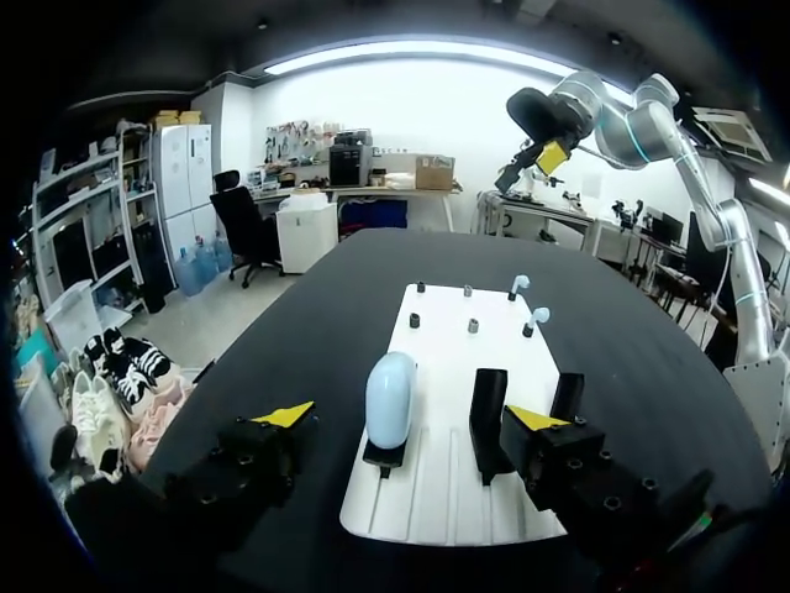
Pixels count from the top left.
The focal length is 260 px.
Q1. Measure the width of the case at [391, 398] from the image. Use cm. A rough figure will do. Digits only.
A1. 2

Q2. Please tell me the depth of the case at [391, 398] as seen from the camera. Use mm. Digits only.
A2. 121

